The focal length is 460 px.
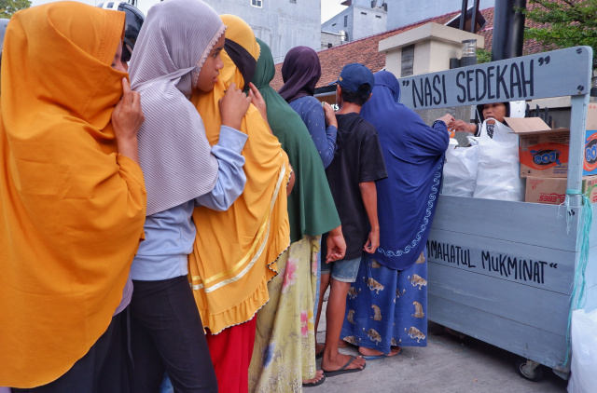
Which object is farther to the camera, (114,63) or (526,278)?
(526,278)

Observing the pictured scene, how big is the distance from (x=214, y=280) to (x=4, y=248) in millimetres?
685

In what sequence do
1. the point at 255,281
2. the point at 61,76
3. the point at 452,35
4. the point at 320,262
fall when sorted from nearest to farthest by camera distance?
the point at 61,76
the point at 255,281
the point at 320,262
the point at 452,35

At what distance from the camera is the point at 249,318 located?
1794 mm

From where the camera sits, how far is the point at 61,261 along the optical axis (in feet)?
4.00

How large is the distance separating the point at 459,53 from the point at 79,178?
7.72m

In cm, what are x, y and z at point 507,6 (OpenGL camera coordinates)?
(242, 221, -534)

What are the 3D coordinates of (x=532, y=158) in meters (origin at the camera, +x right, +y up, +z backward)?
(1.39, 0.23, -2.75)

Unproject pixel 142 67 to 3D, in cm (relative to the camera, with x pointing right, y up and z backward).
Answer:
(-53, 44, -157)

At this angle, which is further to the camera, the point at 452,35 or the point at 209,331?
the point at 452,35

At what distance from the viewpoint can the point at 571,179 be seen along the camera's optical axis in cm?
247

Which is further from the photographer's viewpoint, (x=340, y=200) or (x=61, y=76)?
(x=340, y=200)

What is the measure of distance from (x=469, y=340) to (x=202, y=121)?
256 cm

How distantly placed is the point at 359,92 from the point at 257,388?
1.77 meters

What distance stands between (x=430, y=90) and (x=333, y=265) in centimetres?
145

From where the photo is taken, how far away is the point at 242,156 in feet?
5.37

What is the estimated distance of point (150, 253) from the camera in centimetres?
149

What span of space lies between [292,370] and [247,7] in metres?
22.3

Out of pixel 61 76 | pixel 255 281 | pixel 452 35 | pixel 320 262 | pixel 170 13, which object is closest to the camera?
pixel 61 76

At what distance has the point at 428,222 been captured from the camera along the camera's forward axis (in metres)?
3.10

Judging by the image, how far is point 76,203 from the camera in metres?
1.19

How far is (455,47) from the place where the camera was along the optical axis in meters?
7.77

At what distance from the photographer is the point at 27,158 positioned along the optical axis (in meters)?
1.14
